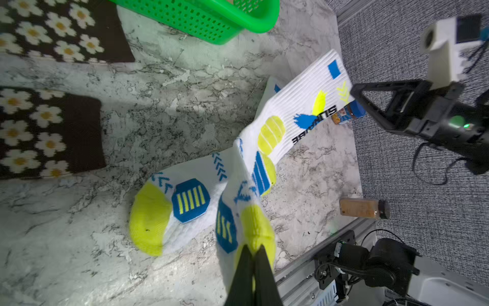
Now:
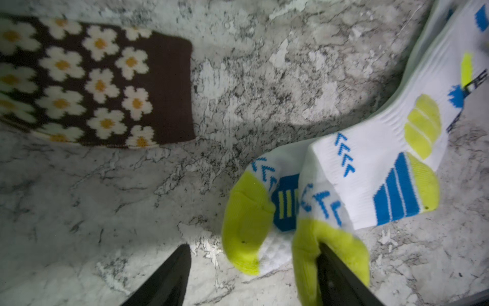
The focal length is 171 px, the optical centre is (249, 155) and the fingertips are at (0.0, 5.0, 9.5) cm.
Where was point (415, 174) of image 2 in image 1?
[265, 164]
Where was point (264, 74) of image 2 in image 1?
[161, 120]
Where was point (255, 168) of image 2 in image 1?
[154, 179]
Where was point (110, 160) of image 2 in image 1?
[20, 191]
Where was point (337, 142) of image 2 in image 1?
[213, 156]
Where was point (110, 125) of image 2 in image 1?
[23, 162]
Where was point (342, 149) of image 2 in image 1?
[216, 160]
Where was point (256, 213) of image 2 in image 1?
[156, 209]
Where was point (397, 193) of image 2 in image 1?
[259, 178]
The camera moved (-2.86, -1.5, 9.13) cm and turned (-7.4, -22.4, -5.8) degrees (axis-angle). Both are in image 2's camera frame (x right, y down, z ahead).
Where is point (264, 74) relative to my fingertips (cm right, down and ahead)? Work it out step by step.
Match in image 1: (161, 120)
Lens distortion: small
Without the rotation = (161, 120) rotated by (7.4, 22.4, 5.8) degrees = (238, 96)
Shift in x = 238 - 264 = -26 px
Pixels from centre = 238 - 249 = -11 px
Depth = (focal length · move right - pixels from centre · move ahead) / shift = (171 · (-2.86) - (-11) · 9.13) / (-26) = (-489.06 - (-100.43)) / (-26) = -388.63 / (-26) = 14.9 cm
Right of the camera ≈ 1.3 cm
Down from the camera ≈ -6.7 cm
From the fingertips = (right, down, depth) - fingertips = (1.3, -6.7, 14.9) - (0.0, 5.0, 9.5) = (1.3, -11.7, 5.4) cm
Between the fingers? no
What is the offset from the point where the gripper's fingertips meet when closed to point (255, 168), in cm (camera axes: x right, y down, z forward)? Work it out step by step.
Match in image 1: (154, 179)
Lens distortion: small
Without the rotation = (154, 179) rotated by (7.4, 22.4, 5.8) degrees = (229, 150)
Shift in x = 229 - 255 = -26 px
Pixels from centre = 229 - 249 = -20 px
Depth = (focal length · move right - pixels from centre · move ahead) / shift = (171 · (-2.86) - (-20) · 9.13) / (-26) = (-489.06 - (-182.6)) / (-26) = -306.46 / (-26) = 11.8 cm
Right of the camera = (x - centre x) · depth / focal length = (255 - 249) · 11.8 / 171 = 0.4 cm
Down from the camera = (y - centre y) · depth / focal length = (168 - 155) · 11.8 / 171 = 0.9 cm
From the fingertips = (right, down, depth) - fingertips = (0.4, 0.9, 11.8) - (0.0, 5.0, 9.5) = (0.4, -4.1, 2.3) cm
Between the fingers? no
